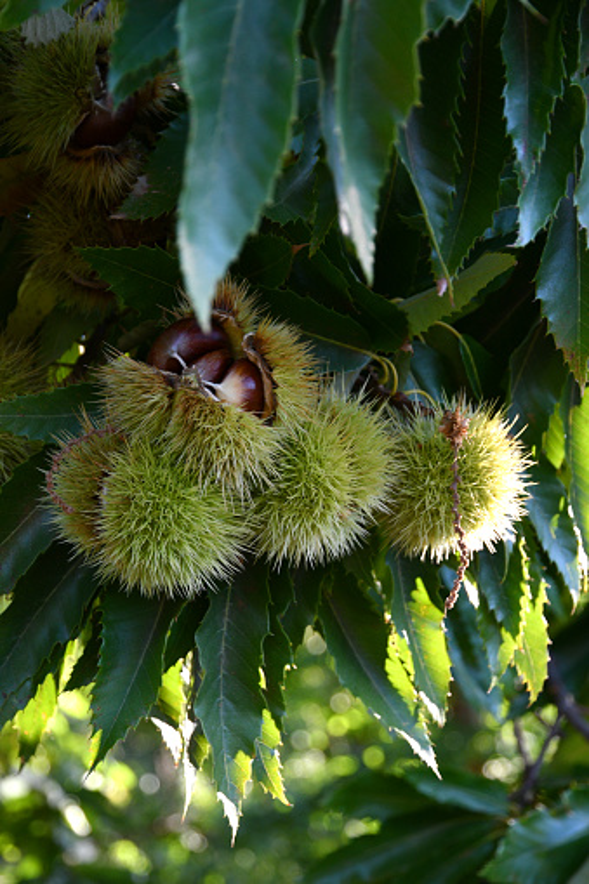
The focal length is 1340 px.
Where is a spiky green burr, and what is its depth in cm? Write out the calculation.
Location: (325, 485)
Endpoints: (287, 561), (363, 403)
Span in the image = √((363 - 287)² + (561 - 403)²) = 175 px
Actual span ≈ 6.3 cm
Distance = focal length × actual span / span in the image = 1340 × 6.3 / 175 = 48.2 cm
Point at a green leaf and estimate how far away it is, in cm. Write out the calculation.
Location: (233, 681)
Endpoints: (233, 834), (237, 577)
Span in the image = √((237 - 233)² + (834 - 577)²) = 257 px
Actual span ≈ 9.2 cm
Distance = focal length × actual span / span in the image = 1340 × 9.2 / 257 = 48.0 cm
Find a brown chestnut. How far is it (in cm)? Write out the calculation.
Location: (185, 344)
Endpoints: (148, 360), (221, 330)
Span in the image = √((221 - 148)² + (360 - 330)²) = 79 px
Actual span ≈ 2.7 cm
Distance = focal length × actual span / span in the image = 1340 × 2.7 / 79 = 45.8 cm
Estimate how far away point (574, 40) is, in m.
0.457
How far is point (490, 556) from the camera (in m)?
0.549
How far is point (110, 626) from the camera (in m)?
0.485
